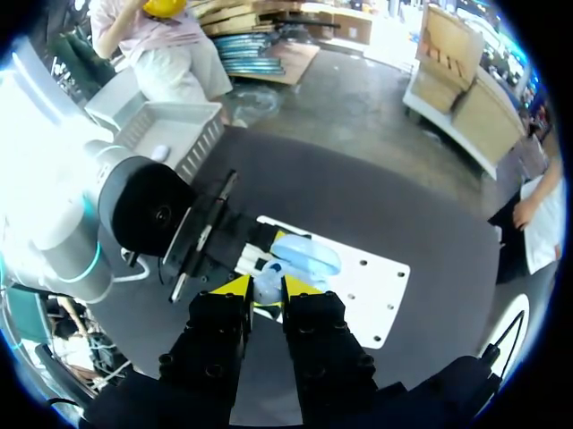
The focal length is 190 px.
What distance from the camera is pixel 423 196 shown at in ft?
1.027

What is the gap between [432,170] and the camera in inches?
41.94

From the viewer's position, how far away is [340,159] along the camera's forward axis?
1.190ft

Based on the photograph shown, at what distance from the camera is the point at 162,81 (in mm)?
545

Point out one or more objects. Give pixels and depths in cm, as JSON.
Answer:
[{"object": "grey box", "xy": [171, 126], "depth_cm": 46.7}, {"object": "earbud", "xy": [267, 280], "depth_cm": 10.9}, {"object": "open case", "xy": [309, 254], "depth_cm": 11.3}]

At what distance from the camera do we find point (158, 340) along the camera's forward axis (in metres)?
0.267

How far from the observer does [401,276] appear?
10.39 inches

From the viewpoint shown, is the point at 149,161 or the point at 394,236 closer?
the point at 149,161

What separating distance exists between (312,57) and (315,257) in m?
2.296

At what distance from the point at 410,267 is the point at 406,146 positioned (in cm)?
132.0

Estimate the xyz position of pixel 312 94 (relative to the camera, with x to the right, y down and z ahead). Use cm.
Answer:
(33.4, -101.7, 144.1)

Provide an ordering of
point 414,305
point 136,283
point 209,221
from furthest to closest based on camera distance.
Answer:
point 136,283
point 414,305
point 209,221

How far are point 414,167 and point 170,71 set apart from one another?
1.577 m

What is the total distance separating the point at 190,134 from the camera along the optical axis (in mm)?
443

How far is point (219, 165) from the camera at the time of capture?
0.387 m

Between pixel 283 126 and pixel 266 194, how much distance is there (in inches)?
45.26

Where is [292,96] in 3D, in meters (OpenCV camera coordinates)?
(0.150, -0.992, 1.456)

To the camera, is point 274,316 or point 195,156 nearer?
point 274,316
